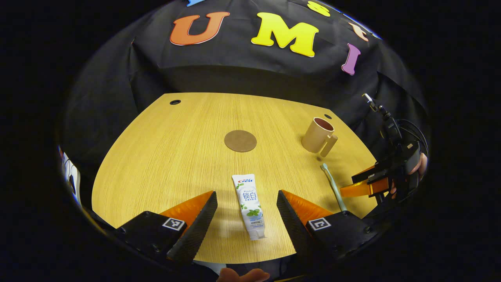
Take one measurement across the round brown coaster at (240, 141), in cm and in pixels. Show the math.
Actual size: about 9.0 cm
Edges: (224, 137), (256, 145)
Apparent size = sqrt((256 - 224)^2 + (145 - 137)^2) = 33 px
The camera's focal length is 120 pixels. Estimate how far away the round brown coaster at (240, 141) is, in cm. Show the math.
Depth = focal length * actual size / apparent size = 120 * 9.0 / 33 = 32.7 cm
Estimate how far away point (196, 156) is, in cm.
27.9
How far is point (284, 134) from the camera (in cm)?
40.3
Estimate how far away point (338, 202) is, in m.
0.225
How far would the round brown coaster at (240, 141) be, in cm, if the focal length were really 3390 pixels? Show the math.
Depth = focal length * actual size / apparent size = 3390 * 9.0 / 33 = 924.5 cm
